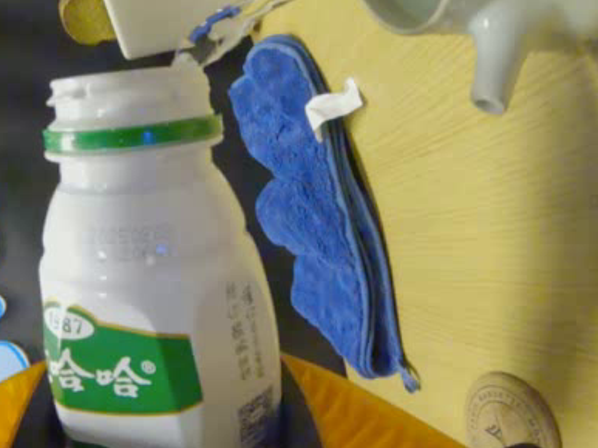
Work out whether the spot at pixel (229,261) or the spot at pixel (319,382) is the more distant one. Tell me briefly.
Probably the spot at pixel (319,382).
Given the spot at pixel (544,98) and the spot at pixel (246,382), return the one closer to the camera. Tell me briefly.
Pretty sure it's the spot at pixel (246,382).
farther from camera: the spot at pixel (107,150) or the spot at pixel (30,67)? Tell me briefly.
My answer is the spot at pixel (30,67).
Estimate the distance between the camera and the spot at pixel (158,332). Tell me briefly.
About 9 cm.
